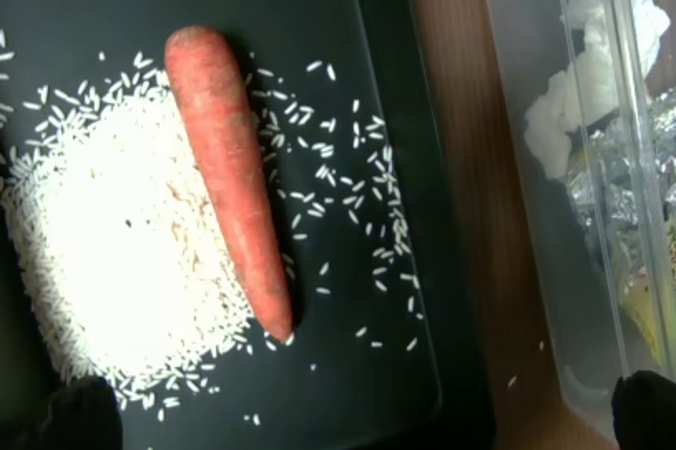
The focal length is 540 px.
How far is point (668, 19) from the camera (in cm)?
26.2
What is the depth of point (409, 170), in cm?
25.2
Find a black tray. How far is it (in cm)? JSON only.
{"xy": [371, 437], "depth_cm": 26.7}
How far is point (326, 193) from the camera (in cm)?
25.2
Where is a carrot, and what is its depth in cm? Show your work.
Pixel: (201, 63)
Edge pixels: (188, 27), (290, 334)
Size in the image = sqrt((290 - 188)^2 + (334 - 27)^2) = 324 px
Real size ≈ 13.7 cm
Depth = focal length * real size / size in the image = 540 * 13.7 / 324 = 22.8 cm
